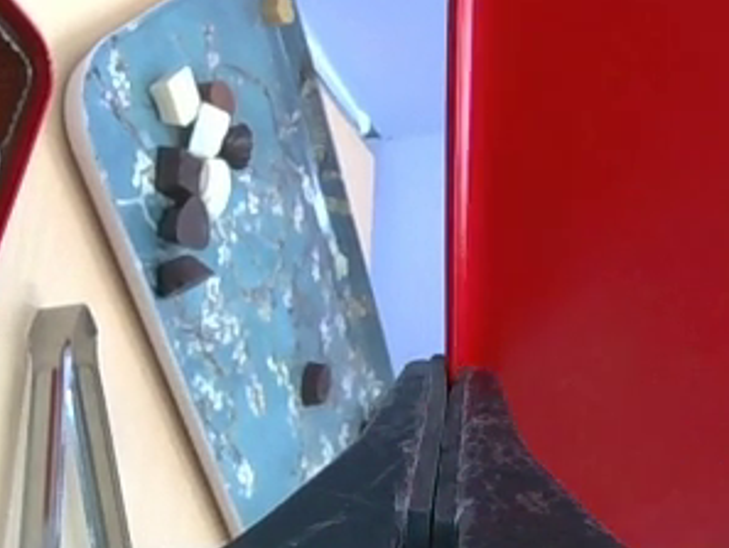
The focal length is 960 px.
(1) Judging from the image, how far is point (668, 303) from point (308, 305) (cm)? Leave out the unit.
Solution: 60.3
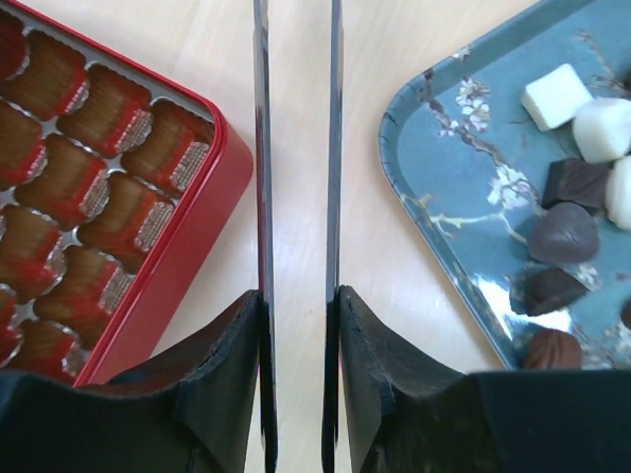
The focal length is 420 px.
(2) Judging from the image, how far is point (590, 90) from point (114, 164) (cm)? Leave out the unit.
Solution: 26.6
